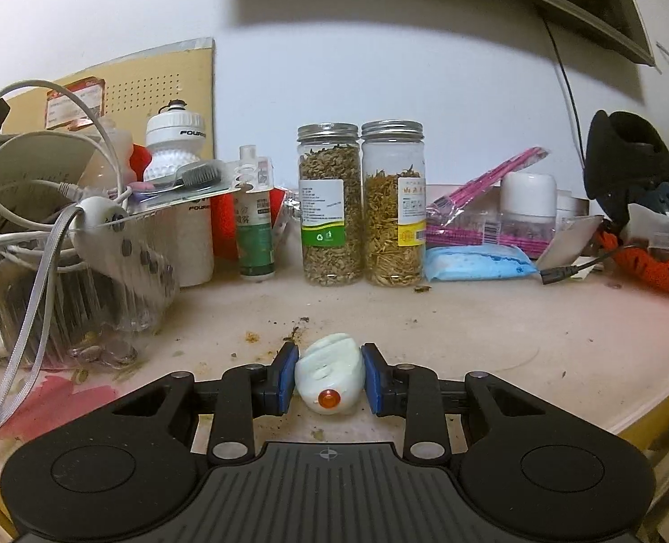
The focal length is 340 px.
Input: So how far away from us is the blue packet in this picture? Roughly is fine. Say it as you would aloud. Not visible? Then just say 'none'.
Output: two hundred ninety-nine millimetres
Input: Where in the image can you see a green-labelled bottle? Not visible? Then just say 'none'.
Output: (x=255, y=224)
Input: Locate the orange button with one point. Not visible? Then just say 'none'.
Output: (x=330, y=398)
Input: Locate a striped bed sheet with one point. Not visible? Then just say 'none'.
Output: none
